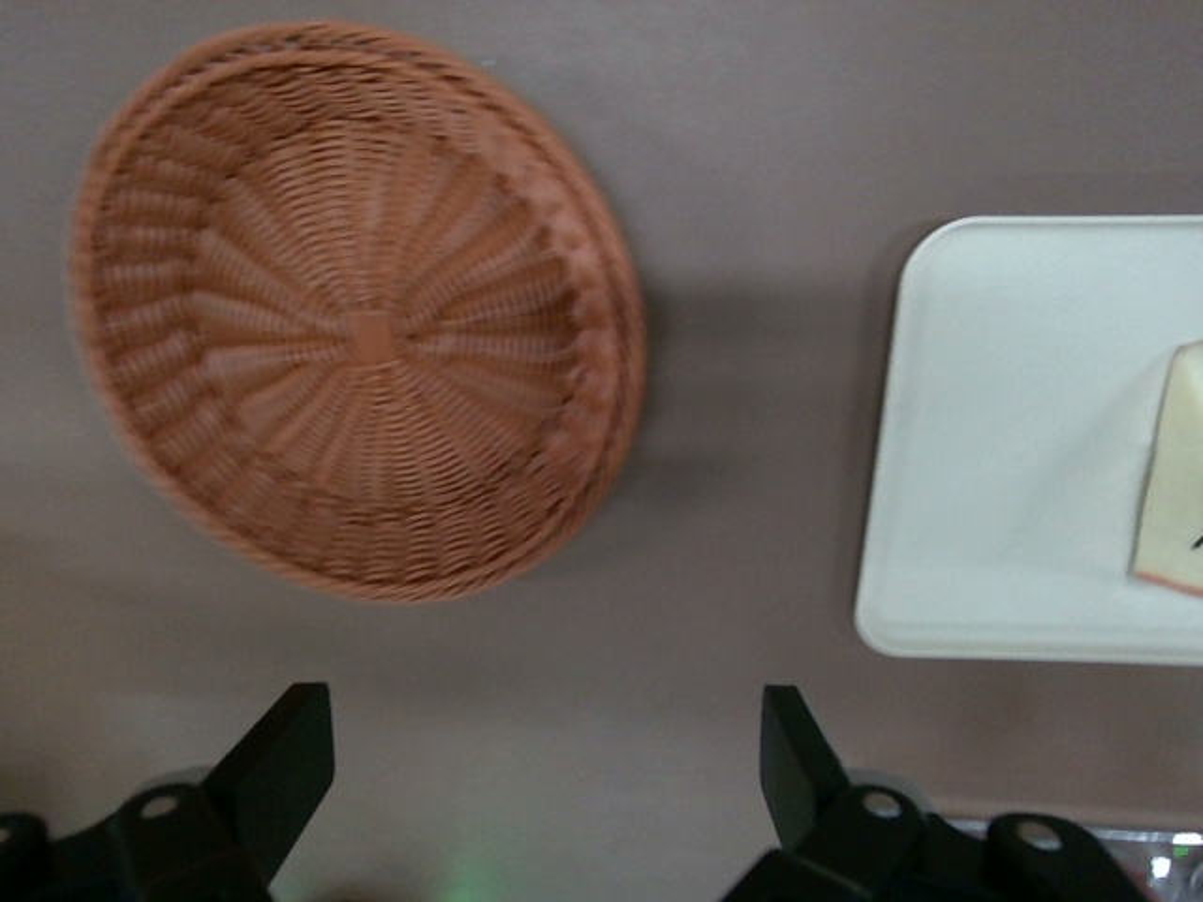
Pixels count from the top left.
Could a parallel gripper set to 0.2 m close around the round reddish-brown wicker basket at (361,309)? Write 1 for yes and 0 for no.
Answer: 0
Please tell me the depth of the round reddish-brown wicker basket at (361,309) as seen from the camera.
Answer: Roughly 40 cm from the viewpoint.
